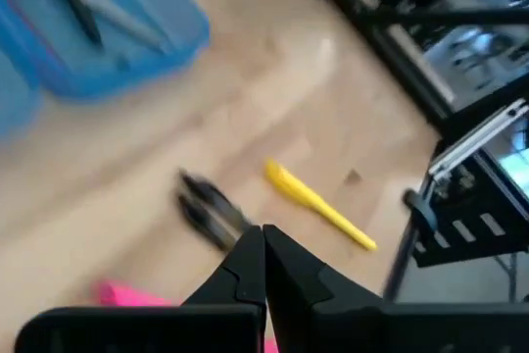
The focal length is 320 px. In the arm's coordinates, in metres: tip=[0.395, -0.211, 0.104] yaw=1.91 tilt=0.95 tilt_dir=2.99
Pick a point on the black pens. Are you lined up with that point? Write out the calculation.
Black pens: pixel (198, 213)
Where the gripper would land, going straight down: (143, 279)
Error right in the image ≈ 0.032 m
Error up in the image ≈ 0.047 m
Image right, in the arm's axes = (cos(yaw), sin(yaw)) = (cos(1.91), sin(1.91)) = (-0.333, 0.943)
Image up, in the arm's axes = (-sin(yaw), cos(yaw)) = (-0.943, -0.333)
Move = error right × image right + error up × image up = 0.032 × (-0.333, 0.943) + 0.047 × (-0.943, -0.333) = (-0.055, 0.015) m
New position = tip + move = (0.395, -0.211) + (-0.055, 0.015) = (0.340, -0.196) m
Length of the move = √((-0.055)² + 0.015²) = 0.057 m
Lined up (within 0.02 m)? 0.057 ≥ 0.02, so no
